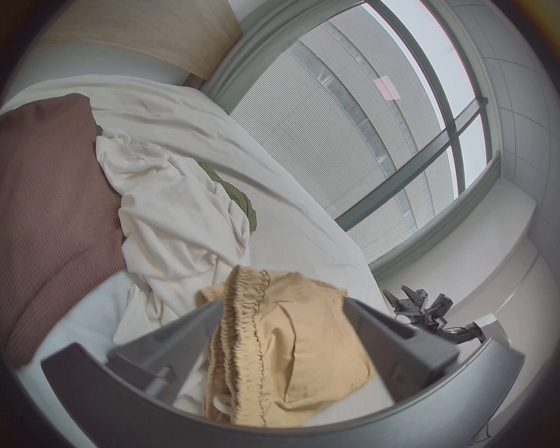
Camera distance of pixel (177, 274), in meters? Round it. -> 0.11 m or so.
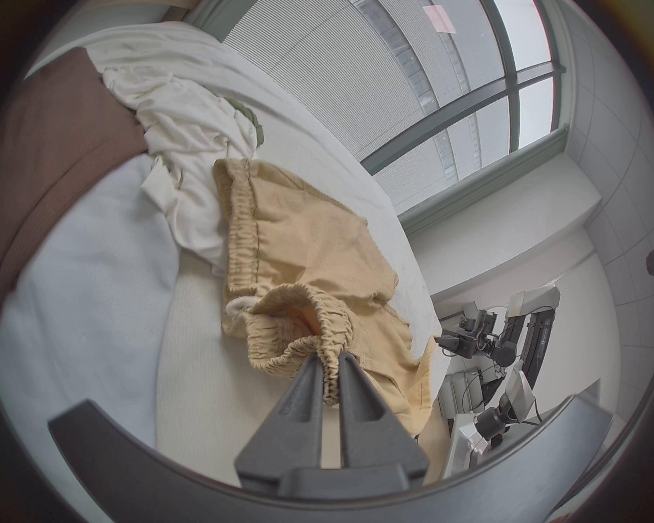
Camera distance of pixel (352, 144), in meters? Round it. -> 1.19 m or so.
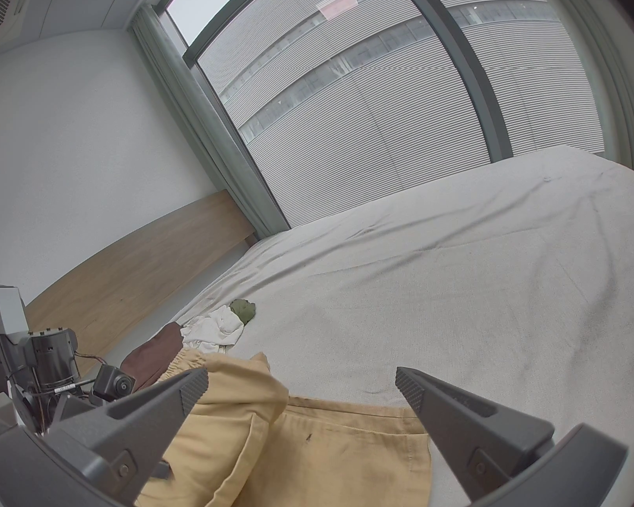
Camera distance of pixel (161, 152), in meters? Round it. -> 1.04 m or so.
